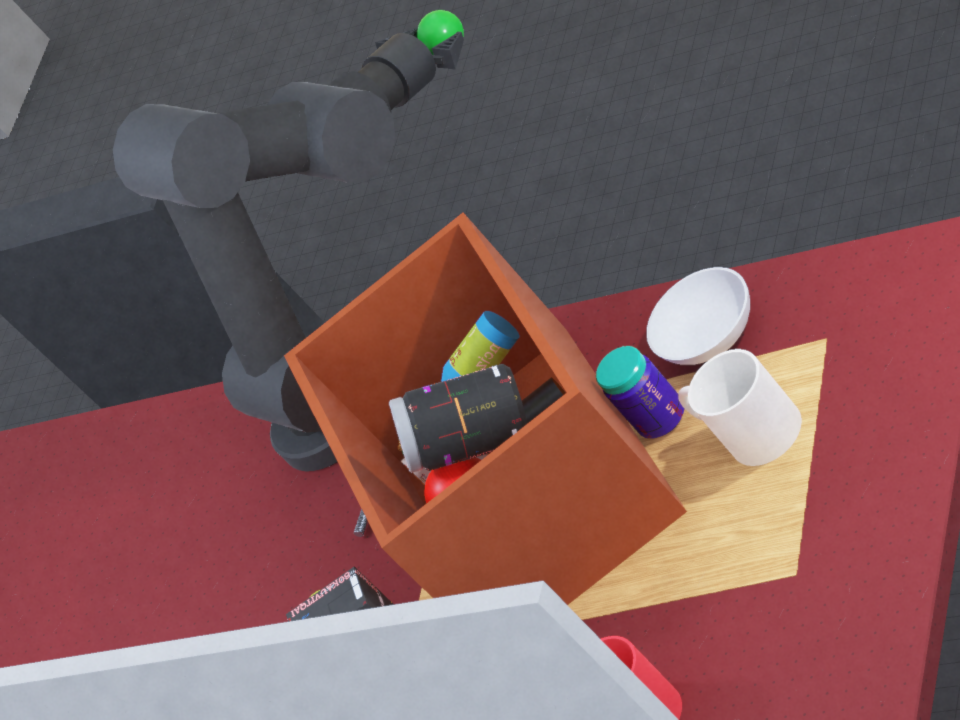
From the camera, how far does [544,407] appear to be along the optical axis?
3259mm

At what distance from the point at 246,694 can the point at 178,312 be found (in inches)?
82.13

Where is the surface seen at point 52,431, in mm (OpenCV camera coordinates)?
(-569, 95, 3867)

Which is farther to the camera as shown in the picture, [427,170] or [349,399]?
[427,170]

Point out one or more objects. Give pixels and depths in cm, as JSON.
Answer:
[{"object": "jar", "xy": [639, 392], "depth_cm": 313.5}, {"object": "bottle", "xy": [482, 346], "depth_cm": 318.4}]

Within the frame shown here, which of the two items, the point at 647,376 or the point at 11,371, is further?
the point at 11,371

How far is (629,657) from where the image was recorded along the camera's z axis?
2.931 m

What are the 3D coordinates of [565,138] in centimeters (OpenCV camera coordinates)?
(14.3, -37.1, 487.4)

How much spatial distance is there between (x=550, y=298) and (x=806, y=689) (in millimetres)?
1847

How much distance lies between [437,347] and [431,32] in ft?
1.395

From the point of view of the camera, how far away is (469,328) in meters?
3.336

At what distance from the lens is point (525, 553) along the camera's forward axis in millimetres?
3052

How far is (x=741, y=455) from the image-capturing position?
307.2cm

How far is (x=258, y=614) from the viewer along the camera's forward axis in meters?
3.393

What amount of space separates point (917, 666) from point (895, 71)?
1.878 meters

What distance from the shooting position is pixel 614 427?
302.8 cm

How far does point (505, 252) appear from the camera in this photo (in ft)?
15.666

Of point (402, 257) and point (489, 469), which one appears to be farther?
point (402, 257)
